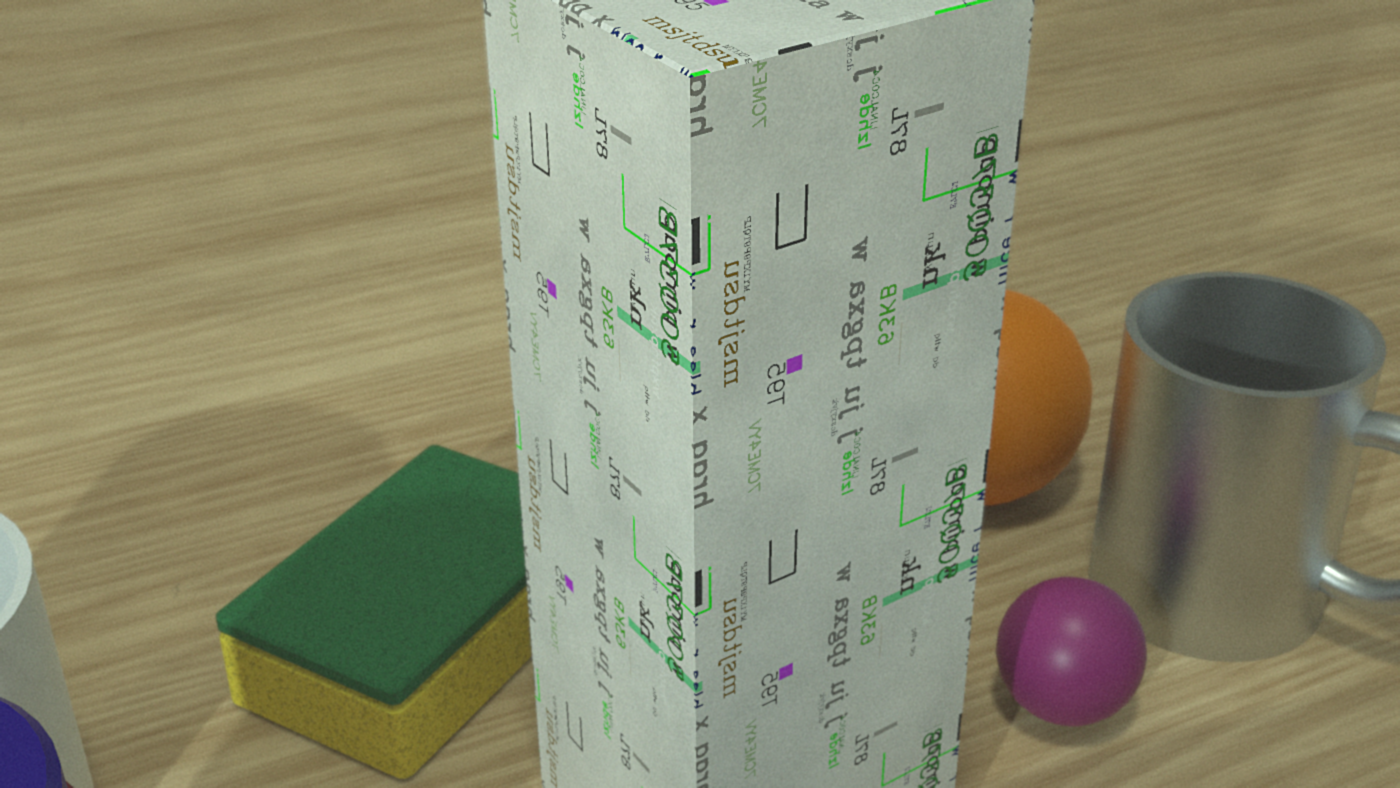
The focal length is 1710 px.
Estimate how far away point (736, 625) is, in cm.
34.1
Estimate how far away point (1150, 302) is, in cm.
48.7
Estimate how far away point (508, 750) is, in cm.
45.7
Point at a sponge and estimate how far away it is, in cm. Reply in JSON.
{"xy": [390, 615], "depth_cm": 45.5}
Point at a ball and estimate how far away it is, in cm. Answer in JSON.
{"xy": [1071, 651], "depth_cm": 44.1}
